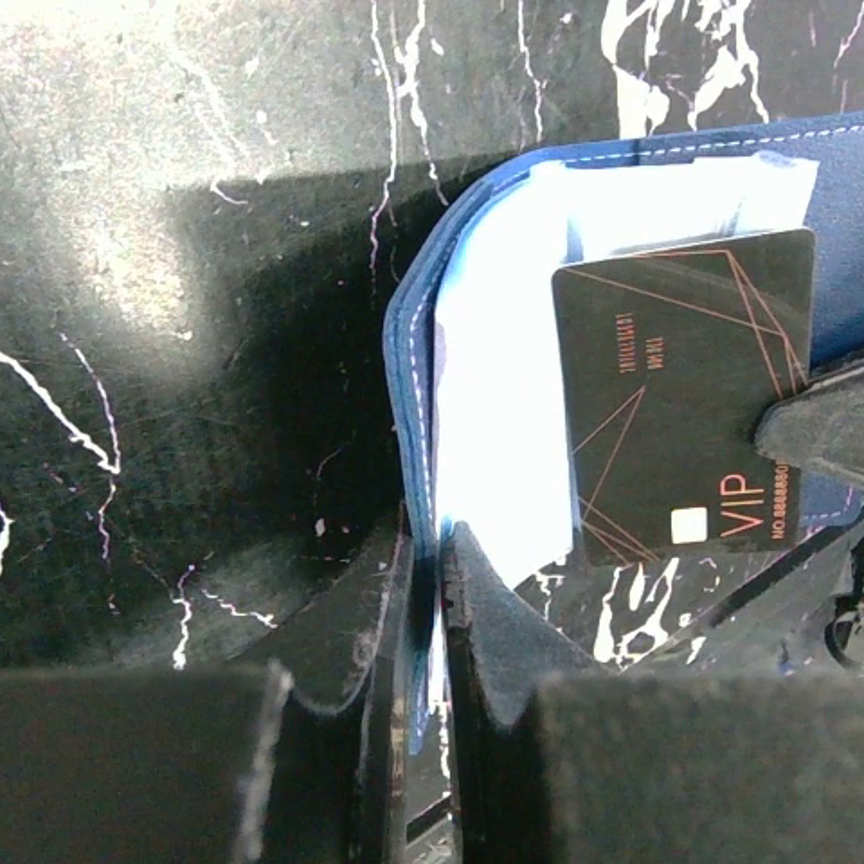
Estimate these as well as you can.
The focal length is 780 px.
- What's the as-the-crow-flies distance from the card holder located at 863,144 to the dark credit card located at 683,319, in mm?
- about 51 mm
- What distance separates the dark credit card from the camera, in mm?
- about 170 mm
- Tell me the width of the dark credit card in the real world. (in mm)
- about 53 mm
